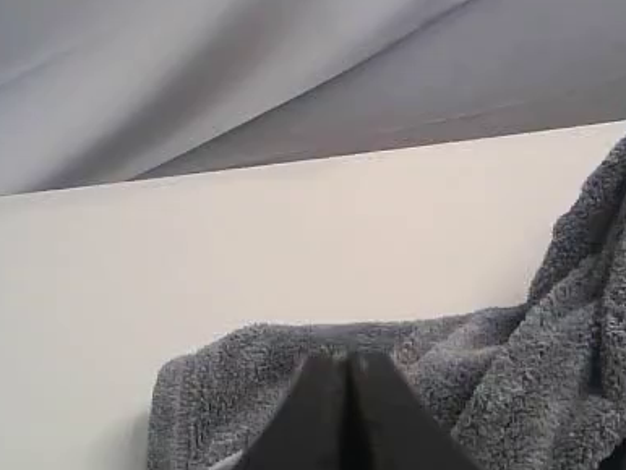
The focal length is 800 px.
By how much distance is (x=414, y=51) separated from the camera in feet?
3.592

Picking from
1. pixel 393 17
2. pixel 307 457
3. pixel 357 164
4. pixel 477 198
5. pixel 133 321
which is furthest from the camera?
pixel 393 17

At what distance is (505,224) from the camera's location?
0.554 meters

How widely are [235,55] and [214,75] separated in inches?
1.63

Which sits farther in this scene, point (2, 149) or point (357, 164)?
point (2, 149)

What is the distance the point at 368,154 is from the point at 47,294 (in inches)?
11.33

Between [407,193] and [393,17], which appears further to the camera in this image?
[393,17]

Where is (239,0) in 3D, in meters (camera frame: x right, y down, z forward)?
(-0.096, -0.305, 1.043)

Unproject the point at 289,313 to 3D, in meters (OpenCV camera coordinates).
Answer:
(-0.015, 0.050, 0.502)

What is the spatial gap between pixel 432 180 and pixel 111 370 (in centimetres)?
29.0

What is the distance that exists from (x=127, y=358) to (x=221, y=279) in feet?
0.299

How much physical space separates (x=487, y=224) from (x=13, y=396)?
325 millimetres

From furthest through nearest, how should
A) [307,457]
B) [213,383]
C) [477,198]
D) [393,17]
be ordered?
[393,17] > [477,198] > [213,383] > [307,457]

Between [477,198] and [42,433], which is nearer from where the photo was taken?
[42,433]

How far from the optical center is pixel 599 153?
63.0 cm

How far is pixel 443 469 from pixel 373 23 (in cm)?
104.5

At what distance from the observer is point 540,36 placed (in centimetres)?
108.4

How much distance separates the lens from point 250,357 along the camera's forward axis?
0.406 meters

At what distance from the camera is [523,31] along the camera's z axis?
3.548 ft

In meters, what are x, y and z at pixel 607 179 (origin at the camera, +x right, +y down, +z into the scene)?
(0.152, -0.029, 0.409)

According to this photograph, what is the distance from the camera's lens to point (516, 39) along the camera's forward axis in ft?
3.567

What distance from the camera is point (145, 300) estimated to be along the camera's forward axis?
544 millimetres

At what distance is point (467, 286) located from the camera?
495 millimetres
